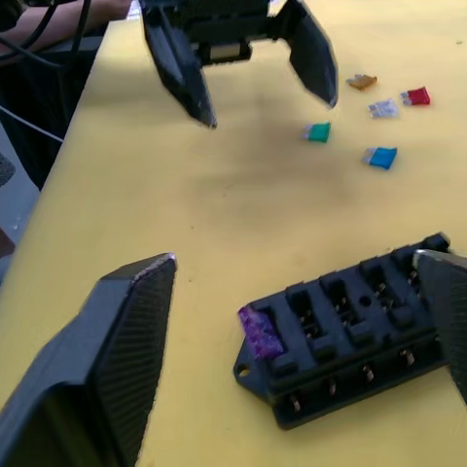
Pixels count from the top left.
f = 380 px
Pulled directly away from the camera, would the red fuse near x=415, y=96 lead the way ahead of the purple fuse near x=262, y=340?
Yes
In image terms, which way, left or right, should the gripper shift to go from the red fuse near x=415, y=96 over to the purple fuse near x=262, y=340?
Left
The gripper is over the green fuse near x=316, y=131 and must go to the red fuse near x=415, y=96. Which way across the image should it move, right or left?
Right
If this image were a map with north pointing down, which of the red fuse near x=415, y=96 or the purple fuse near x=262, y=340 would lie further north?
The purple fuse
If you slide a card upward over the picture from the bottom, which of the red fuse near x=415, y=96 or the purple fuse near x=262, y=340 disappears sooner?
The purple fuse
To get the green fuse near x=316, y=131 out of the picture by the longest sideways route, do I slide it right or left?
Left
